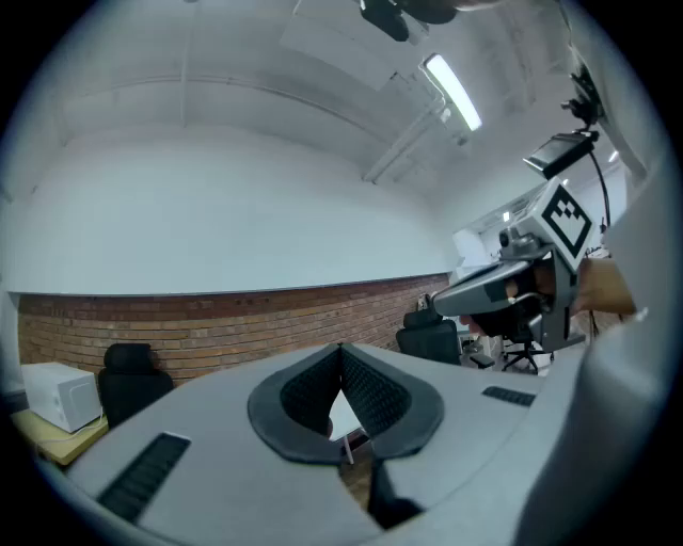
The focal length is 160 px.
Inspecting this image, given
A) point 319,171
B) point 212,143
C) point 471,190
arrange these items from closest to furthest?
point 212,143, point 319,171, point 471,190

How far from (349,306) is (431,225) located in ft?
8.078

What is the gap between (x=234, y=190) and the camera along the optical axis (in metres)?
0.971

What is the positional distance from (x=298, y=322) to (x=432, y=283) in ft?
7.036

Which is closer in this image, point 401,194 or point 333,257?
point 333,257

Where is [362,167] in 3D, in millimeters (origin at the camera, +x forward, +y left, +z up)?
(2048, -338, 1432)

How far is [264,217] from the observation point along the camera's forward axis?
41.20 inches

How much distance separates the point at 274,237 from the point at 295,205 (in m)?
0.357

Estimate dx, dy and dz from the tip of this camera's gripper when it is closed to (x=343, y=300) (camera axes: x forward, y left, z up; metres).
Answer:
(1.225, -0.031, -0.213)

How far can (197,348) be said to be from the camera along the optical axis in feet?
2.274

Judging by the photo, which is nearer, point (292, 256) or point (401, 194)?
point (292, 256)

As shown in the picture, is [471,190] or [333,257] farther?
[471,190]

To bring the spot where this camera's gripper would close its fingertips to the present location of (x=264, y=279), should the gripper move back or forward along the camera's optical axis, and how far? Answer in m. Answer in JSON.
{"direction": "forward", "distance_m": 0.810}

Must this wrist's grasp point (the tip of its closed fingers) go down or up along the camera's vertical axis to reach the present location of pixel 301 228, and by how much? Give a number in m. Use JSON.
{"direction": "up", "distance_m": 0.359}

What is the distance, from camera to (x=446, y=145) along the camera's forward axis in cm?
194.6

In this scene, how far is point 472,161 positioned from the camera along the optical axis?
85.58 inches

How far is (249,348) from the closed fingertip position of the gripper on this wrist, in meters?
1.029

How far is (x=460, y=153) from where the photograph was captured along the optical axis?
2096mm

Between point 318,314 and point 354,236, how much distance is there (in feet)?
2.546

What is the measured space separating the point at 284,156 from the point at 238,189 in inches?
25.91

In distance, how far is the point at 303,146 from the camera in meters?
1.542

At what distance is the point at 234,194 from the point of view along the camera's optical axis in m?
0.963

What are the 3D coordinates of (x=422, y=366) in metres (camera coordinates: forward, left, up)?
(0.073, -0.045, -0.053)

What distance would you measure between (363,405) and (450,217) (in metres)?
3.634

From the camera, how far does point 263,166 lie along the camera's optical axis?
116.8cm

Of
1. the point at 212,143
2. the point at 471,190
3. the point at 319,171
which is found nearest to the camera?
the point at 212,143

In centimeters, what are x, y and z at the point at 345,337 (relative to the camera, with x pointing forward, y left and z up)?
(122.4, -5.4, -55.3)
